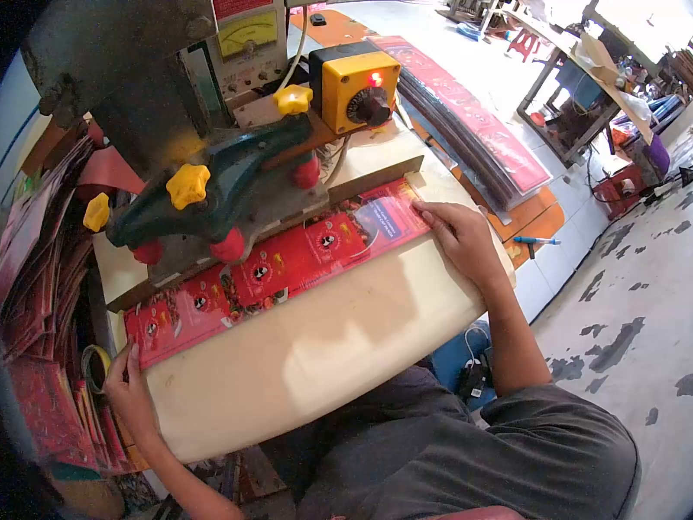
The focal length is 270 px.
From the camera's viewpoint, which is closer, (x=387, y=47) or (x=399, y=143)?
(x=399, y=143)

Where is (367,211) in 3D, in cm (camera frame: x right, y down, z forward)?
(3.2, -7.4, 40.2)

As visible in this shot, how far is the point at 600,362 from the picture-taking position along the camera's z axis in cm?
45.3

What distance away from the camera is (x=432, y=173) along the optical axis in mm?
433

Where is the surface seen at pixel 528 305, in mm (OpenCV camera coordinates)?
(1012, 268, 1226)

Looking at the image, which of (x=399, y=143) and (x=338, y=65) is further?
(x=399, y=143)

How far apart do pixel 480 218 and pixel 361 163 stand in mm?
215

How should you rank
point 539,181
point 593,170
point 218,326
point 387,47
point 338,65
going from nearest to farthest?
point 338,65 → point 218,326 → point 539,181 → point 387,47 → point 593,170

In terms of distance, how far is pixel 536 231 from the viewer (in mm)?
409

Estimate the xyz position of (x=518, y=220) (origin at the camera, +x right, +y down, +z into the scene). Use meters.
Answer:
(0.318, -0.072, 0.418)

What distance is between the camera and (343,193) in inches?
16.11

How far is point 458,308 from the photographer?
1.203ft

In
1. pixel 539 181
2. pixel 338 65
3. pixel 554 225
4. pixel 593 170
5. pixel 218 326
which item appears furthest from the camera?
pixel 593 170

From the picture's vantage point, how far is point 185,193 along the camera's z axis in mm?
160

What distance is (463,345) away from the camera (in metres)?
0.669

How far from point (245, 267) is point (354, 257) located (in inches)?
6.24

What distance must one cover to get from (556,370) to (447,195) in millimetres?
730

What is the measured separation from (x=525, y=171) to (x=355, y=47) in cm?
36.1

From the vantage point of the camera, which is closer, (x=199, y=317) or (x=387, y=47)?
(x=199, y=317)

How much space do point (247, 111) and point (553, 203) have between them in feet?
1.969

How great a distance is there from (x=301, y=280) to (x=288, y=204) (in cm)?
10.8

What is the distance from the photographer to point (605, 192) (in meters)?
1.460

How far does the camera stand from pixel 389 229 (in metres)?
0.389
